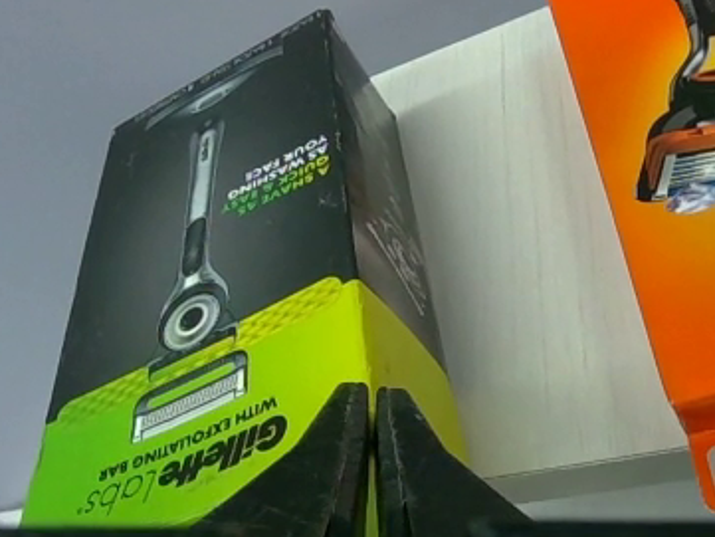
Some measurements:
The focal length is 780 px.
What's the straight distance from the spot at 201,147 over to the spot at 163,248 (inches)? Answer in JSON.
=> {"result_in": 1.7}
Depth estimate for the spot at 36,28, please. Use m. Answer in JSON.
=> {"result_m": 0.378}
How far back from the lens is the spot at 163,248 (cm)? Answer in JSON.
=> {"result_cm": 22.5}
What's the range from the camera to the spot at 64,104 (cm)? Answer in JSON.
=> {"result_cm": 41.1}
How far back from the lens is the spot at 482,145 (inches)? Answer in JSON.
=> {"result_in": 10.9}
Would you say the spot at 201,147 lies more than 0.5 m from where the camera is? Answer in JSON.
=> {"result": false}
